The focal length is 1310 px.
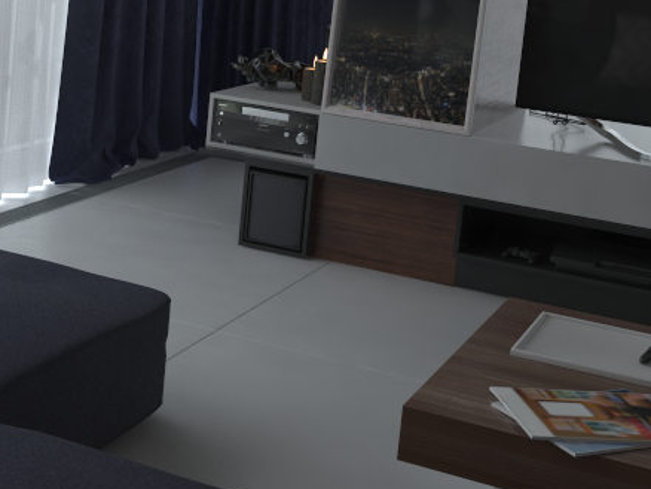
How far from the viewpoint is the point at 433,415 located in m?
2.35

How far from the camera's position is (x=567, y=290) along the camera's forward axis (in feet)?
13.9

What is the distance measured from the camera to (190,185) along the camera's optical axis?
5.39 metres

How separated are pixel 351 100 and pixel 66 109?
4.45 ft

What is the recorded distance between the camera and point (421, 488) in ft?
9.45

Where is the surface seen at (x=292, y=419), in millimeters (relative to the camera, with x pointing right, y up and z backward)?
(-82, -403, -3143)

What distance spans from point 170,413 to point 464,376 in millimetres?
829

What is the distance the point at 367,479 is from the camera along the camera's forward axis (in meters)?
2.89

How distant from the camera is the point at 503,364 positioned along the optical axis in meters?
2.64

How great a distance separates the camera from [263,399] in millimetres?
3246

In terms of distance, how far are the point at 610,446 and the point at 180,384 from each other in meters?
1.28

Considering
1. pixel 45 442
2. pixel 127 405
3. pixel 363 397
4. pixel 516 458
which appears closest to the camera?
pixel 45 442

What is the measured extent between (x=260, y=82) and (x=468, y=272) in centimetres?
105

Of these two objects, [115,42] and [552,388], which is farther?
[115,42]

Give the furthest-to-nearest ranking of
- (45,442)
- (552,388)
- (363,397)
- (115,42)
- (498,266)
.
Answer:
(115,42) > (498,266) > (363,397) > (552,388) > (45,442)

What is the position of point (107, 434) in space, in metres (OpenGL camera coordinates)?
(-0.46, -0.39, -2.78)

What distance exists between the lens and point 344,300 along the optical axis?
409 centimetres

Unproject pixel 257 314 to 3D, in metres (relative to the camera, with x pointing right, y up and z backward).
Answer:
(-0.20, -0.20, -3.86)

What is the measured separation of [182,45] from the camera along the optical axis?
19.1 ft

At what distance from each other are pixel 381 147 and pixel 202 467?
67.6 inches

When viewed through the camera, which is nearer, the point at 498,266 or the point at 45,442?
the point at 45,442

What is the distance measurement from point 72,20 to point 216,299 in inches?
63.2
